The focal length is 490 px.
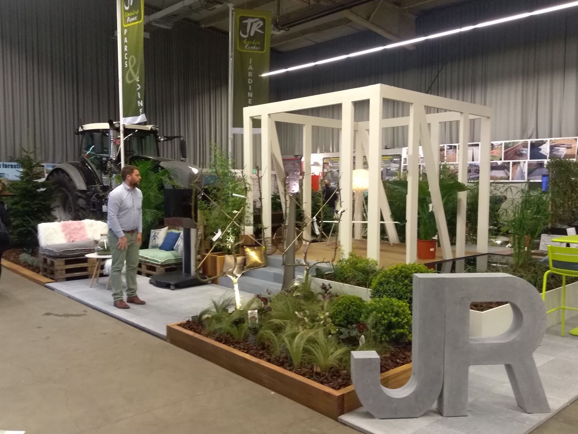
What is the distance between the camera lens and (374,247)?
18.3 feet

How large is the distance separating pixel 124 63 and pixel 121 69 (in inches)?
11.8

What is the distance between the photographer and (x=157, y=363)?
398 centimetres

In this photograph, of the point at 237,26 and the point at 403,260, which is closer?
the point at 403,260

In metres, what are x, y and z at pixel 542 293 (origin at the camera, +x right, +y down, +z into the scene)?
(2.53, 0.77, 4.84)

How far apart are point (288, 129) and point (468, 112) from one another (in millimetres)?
12439

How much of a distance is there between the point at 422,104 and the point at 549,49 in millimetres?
8514

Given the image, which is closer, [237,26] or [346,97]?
[346,97]

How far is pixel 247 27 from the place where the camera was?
34.6 feet

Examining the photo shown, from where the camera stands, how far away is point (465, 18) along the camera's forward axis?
45.3 feet

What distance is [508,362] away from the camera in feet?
9.93

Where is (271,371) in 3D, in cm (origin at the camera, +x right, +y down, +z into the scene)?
(-12, 108, 344)

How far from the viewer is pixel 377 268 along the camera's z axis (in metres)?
5.43

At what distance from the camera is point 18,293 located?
253 inches

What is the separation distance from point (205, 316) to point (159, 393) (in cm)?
127

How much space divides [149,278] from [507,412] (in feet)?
17.4

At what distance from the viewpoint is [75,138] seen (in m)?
14.4

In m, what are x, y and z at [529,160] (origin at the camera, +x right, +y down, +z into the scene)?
(6.16, -1.43, 12.46)

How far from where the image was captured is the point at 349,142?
232 inches

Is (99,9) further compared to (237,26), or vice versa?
(99,9)

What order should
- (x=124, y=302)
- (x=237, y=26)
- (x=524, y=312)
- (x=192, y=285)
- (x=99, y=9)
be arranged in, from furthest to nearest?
(x=99, y=9)
(x=237, y=26)
(x=192, y=285)
(x=124, y=302)
(x=524, y=312)

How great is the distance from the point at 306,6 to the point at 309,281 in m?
11.1

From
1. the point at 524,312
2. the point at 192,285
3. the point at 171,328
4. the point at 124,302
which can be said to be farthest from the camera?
the point at 192,285
